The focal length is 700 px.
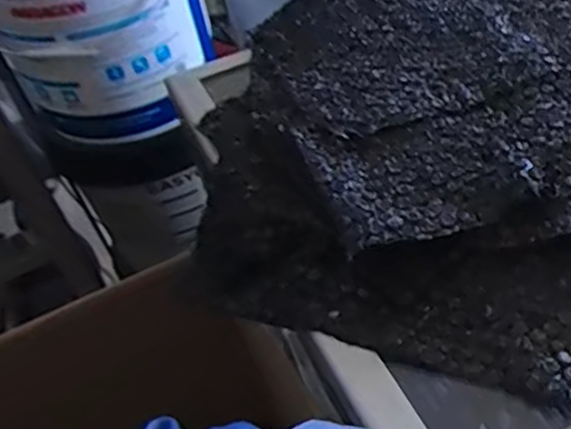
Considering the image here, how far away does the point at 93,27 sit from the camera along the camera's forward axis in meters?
0.917

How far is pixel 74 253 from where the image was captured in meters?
1.415

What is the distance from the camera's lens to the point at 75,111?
1.035 metres

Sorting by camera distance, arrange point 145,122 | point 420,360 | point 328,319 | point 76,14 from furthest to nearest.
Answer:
1. point 145,122
2. point 76,14
3. point 328,319
4. point 420,360

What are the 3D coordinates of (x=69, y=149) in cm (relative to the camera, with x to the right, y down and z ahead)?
(-32.8, -10.0, 117.1)

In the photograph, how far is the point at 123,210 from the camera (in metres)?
1.196

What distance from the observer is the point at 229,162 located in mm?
575

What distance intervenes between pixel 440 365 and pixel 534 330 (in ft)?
0.210

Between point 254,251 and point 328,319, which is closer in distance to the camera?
point 328,319

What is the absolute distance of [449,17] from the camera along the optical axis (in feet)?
2.091

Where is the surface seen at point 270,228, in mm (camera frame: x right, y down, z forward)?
(-9, 10, 510)

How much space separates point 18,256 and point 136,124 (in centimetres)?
46.5

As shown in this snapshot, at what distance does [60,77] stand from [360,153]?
23.30 inches

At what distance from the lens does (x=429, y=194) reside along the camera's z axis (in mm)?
478

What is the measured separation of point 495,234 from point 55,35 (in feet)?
2.236

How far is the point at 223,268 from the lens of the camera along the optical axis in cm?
52.2

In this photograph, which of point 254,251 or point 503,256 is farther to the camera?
point 254,251

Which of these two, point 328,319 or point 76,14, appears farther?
point 76,14

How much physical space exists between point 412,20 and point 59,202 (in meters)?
1.037

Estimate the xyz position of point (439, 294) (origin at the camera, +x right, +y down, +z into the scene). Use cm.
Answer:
(10.1, 5.3, 44.6)

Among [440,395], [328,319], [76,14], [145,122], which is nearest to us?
[328,319]

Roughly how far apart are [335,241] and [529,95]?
7.70 inches

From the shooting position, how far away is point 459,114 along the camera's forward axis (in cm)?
53.2
